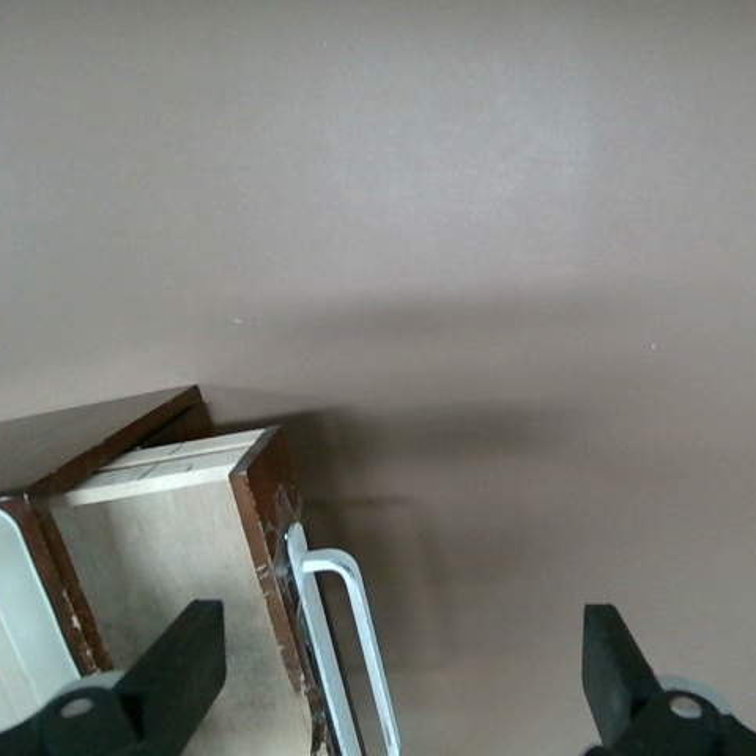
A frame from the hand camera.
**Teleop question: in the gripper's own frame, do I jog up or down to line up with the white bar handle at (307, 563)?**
down

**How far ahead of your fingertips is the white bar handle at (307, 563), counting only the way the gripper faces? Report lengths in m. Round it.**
0.19

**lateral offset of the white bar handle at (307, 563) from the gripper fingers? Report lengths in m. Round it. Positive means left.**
+0.07

